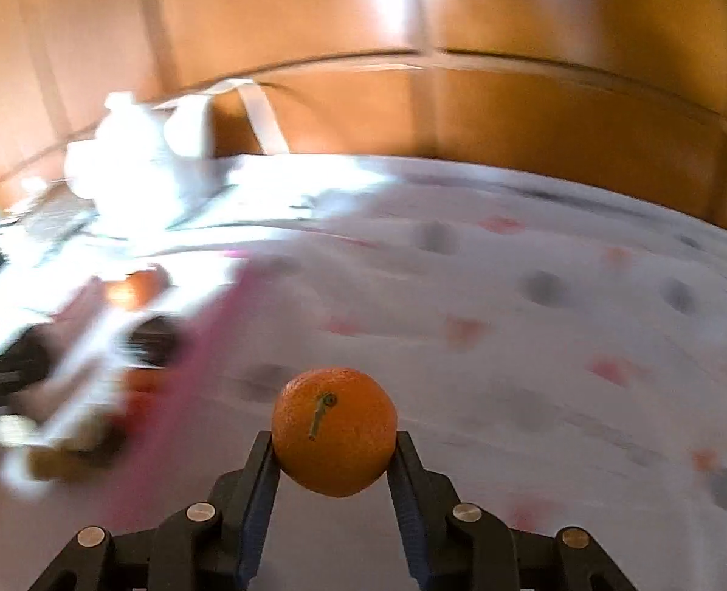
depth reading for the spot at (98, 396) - 20.9 centimeters.
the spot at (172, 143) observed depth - 38.3 centimeters.
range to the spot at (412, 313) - 25.4 centimeters.
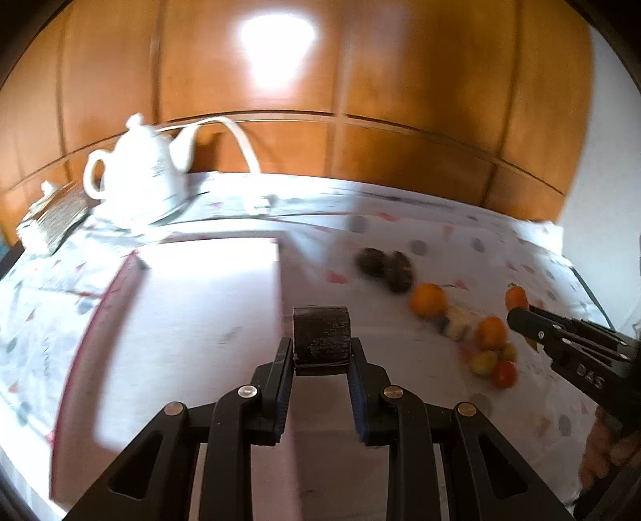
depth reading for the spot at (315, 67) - 32.3 centimeters.
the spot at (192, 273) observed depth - 25.7 centimeters.
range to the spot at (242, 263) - 27.7 centimeters.
